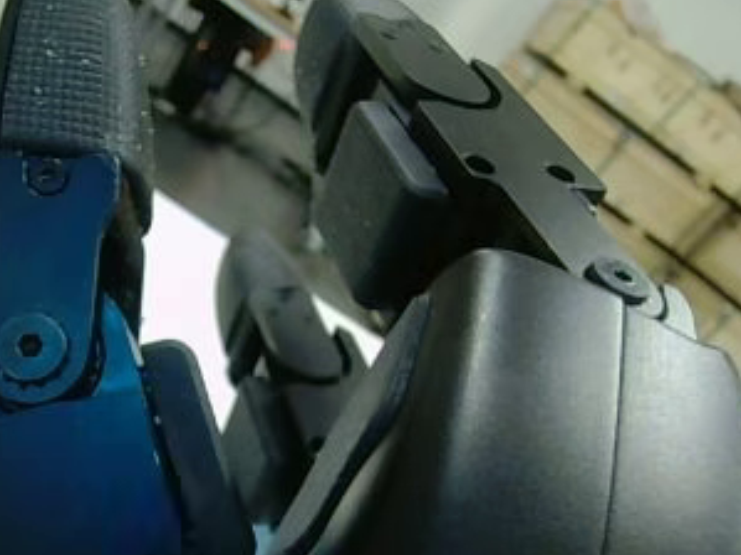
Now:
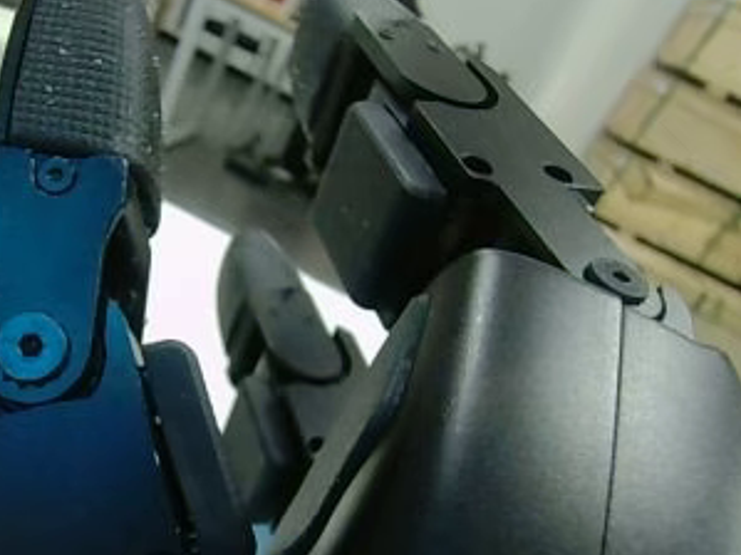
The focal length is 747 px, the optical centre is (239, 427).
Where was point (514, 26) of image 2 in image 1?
out of view
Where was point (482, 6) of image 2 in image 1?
out of view
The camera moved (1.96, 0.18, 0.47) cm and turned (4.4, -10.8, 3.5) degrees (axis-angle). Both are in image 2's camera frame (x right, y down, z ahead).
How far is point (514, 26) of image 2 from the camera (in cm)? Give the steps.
Same point in image 1: out of view, so can't triangulate
Estimated depth ≈ 321.7 cm
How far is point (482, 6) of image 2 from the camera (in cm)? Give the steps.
Same point in image 1: out of view, so can't triangulate
Estimated depth ≈ 325.0 cm
